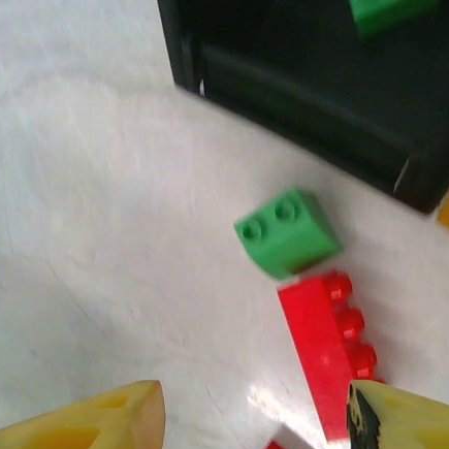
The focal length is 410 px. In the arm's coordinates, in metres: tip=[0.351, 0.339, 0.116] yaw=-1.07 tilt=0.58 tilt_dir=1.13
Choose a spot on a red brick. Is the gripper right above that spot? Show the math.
Red brick: pixel (328, 346)
Going straight down, the gripper lands at: (318, 338)
Offset right in the image: about 0.004 m
Offset up in the image: about -0.003 m
Image right, in the arm's axes = (cos(yaw), sin(yaw)) = (cos(-1.07), sin(-1.07)) = (0.480, -0.877)
Image up, in the arm's axes = (-sin(yaw), cos(yaw)) = (0.877, 0.480)
Move = offset right * image right + offset up * image up = 0.004 * (0.480, -0.877) + (-0.003) * (0.877, 0.480) = (-0.001, -0.005) m
New position = tip + move = (0.351, 0.339) + (-0.001, -0.005) = (0.350, 0.334) m
Distance to move = sqrt((-0.001)^2 + (-0.005)^2) = 0.005 m
Lined up (within 0.02 m)? 0.005 < 0.02, so yes
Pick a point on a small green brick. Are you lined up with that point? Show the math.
Small green brick: pixel (288, 232)
Going straight down, the gripper lands at: (318, 338)
Offset right in the image: about -0.011 m
Offset up in the image: about 0.042 m
Image right, in the arm's axes = (cos(yaw), sin(yaw)) = (cos(-1.07), sin(-1.07)) = (0.480, -0.877)
Image up, in the arm's axes = (-sin(yaw), cos(yaw)) = (0.877, 0.480)
Move = offset right * image right + offset up * image up = -0.011 * (0.480, -0.877) + 0.042 * (0.877, 0.480) = (0.032, 0.030) m
New position = tip + move = (0.351, 0.339) + (0.032, 0.030) = (0.383, 0.369) m
Distance to move = sqrt(0.032^2 + 0.030^2) = 0.044 m
Lined up (within 0.02 m)? 0.044 >= 0.02, so no
